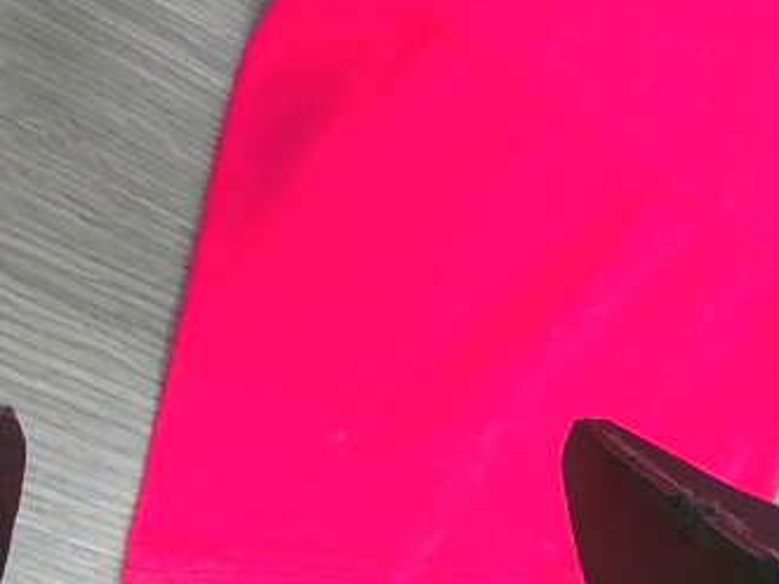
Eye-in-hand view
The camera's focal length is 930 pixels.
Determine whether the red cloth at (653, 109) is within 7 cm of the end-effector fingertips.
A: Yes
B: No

B

